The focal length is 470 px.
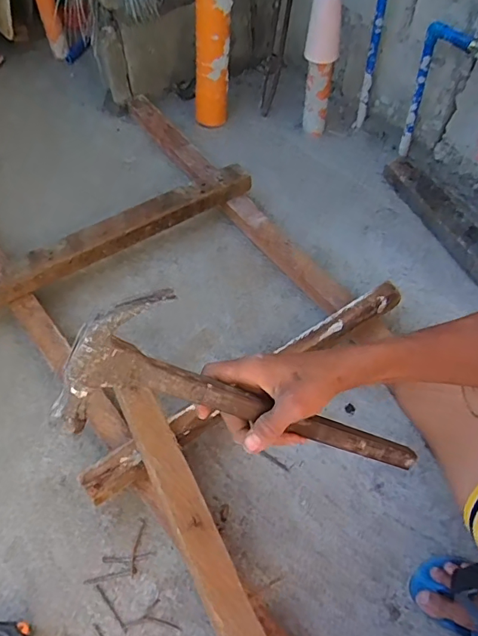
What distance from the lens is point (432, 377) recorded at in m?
0.43

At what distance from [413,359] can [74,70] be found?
1546 millimetres

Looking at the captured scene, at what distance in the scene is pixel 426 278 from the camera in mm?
968

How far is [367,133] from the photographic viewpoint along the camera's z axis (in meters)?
1.26

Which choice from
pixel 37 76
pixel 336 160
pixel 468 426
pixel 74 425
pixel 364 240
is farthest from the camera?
pixel 37 76

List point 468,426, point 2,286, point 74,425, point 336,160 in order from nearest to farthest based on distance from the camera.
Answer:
point 74,425
point 468,426
point 2,286
point 336,160

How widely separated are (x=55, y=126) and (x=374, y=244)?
97.8cm

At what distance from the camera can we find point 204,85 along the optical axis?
4.120 feet

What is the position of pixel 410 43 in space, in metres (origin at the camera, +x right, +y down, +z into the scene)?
(0.385, -0.614, 1.068)

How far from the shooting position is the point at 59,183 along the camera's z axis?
4.140 feet

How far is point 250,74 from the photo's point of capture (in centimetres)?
149.7

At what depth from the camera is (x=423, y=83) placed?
1049 millimetres

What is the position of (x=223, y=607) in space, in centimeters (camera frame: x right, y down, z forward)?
(-1.8, 34.7, 54.0)

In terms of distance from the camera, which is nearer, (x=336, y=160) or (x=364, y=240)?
(x=364, y=240)

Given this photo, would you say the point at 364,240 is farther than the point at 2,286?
Yes

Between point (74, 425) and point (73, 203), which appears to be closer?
point (74, 425)

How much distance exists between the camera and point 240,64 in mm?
1493

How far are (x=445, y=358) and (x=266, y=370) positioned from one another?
0.543 ft

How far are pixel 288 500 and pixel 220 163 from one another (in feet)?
2.66

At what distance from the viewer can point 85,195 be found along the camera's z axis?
4.030ft

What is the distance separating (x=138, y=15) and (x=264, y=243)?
683mm

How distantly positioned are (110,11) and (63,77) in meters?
0.40

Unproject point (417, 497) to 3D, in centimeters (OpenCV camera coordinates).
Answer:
(28.0, 28.3, 71.0)
